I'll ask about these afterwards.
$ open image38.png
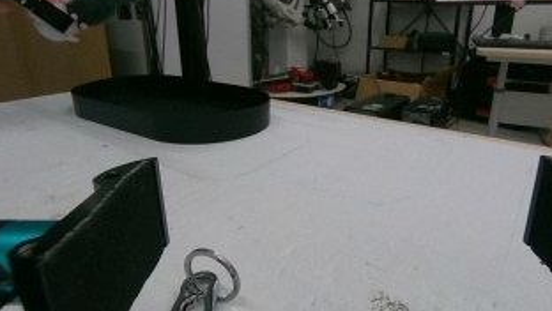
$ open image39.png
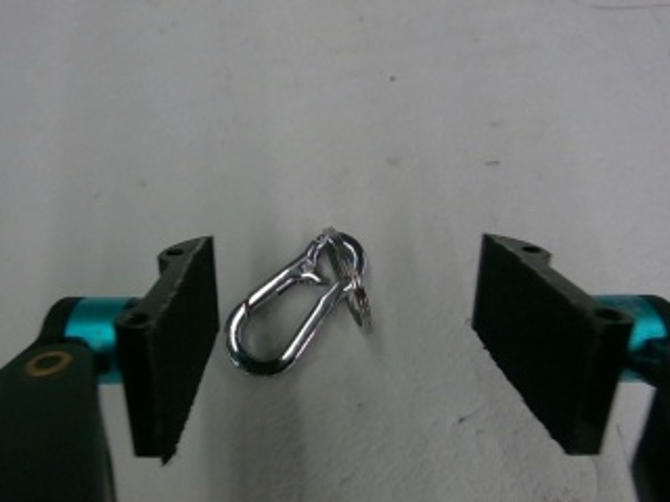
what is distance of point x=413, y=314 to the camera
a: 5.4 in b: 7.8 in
a
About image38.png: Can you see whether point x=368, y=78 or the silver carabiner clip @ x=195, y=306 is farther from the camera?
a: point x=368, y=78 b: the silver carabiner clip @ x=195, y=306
a
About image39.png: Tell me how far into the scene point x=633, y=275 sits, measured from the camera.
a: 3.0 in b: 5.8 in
b
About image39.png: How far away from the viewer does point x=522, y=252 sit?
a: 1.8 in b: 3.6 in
b
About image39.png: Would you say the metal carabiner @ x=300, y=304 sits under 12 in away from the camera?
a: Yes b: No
a
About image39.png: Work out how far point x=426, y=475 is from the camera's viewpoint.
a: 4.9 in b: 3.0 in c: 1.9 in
a
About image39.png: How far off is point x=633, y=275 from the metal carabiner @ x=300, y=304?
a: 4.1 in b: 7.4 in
a
